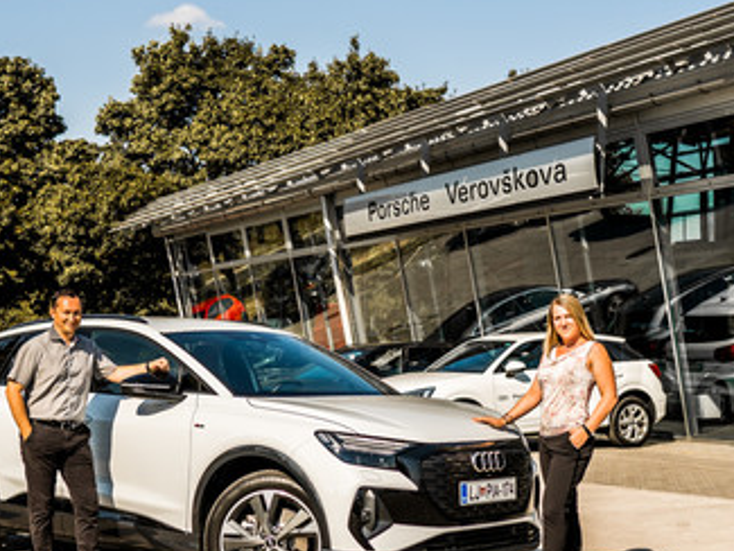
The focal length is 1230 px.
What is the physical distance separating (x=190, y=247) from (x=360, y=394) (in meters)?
26.7

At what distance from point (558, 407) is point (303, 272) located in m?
20.7

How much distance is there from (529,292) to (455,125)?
2.98 metres

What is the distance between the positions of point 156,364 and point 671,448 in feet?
35.9

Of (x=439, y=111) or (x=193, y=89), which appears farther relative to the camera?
(x=193, y=89)

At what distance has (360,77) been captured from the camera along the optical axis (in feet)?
159

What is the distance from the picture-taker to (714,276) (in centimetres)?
1694

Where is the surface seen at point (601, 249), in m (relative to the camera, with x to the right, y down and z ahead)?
(3.48, -0.38, 18.73)

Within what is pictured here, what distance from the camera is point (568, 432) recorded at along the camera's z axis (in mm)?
6886

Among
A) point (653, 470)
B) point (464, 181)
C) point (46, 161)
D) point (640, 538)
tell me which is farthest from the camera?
point (46, 161)

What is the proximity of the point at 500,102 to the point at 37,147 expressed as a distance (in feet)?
126

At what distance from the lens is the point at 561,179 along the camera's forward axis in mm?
18583

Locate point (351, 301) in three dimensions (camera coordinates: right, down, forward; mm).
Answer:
(-335, 543, 25747)

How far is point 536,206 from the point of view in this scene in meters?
19.8

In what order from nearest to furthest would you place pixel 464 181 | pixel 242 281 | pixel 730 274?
1. pixel 730 274
2. pixel 464 181
3. pixel 242 281

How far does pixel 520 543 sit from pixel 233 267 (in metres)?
24.7

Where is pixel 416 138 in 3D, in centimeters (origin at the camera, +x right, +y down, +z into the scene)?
(82, -229, 2105)

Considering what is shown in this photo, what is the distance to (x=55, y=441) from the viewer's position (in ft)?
22.8

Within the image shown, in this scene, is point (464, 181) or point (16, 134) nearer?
point (464, 181)

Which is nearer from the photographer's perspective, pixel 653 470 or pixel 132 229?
pixel 653 470

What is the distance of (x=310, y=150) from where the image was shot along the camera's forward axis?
3028 centimetres

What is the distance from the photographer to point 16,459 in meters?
7.68

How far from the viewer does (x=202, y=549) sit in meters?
6.75
